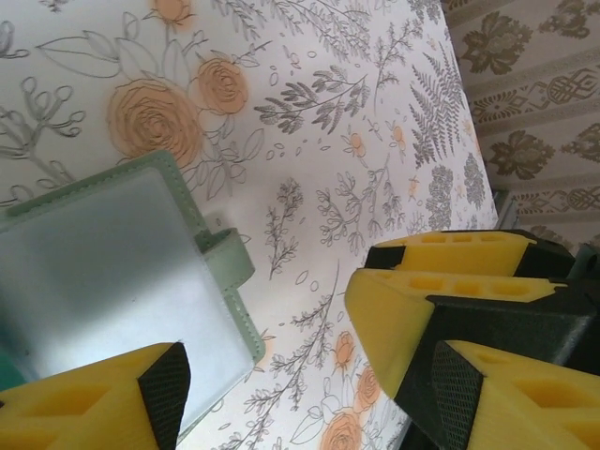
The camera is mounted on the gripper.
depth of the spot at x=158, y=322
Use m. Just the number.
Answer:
0.136
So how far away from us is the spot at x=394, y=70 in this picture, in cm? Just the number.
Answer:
28.9
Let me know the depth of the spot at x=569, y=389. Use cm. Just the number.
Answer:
6.7
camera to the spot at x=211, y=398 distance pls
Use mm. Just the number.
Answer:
152
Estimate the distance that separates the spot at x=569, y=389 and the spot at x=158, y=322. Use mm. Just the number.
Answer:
125
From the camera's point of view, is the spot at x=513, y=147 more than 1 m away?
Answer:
no
